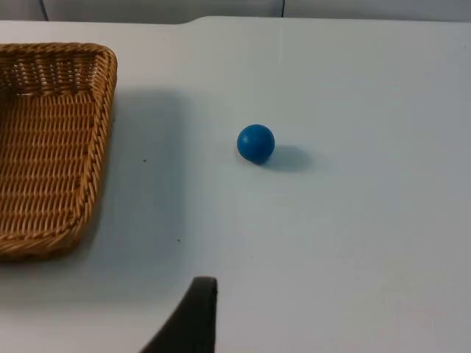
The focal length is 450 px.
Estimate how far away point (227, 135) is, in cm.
56.1
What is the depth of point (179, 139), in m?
0.555
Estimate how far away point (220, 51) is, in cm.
67.9
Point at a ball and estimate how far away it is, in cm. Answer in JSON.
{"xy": [256, 143], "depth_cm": 50.1}
